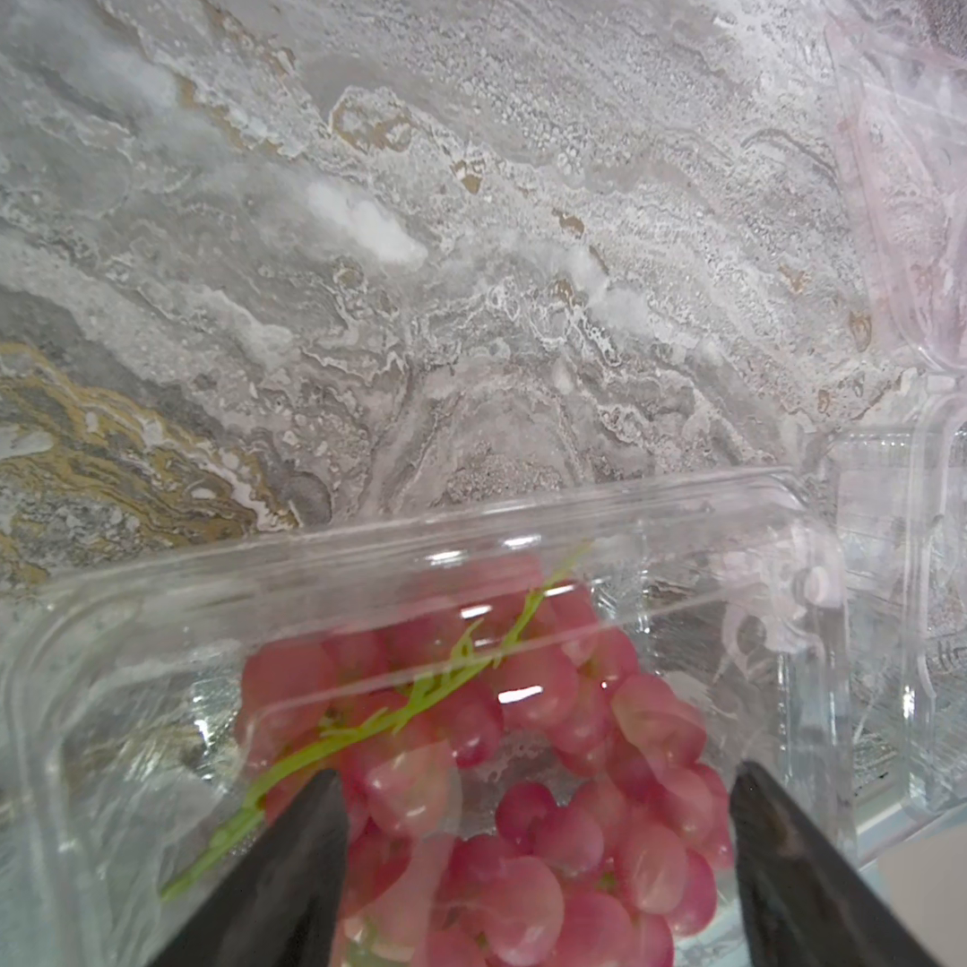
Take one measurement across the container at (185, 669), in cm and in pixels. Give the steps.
Physical size ≈ 28.1 cm
Edge pixels: (15, 796), (848, 723)
Apparent size = √((848 − 15)² + (796 − 723)²) = 836 px
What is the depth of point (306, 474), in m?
0.162
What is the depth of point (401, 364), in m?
0.171
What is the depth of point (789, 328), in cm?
23.3
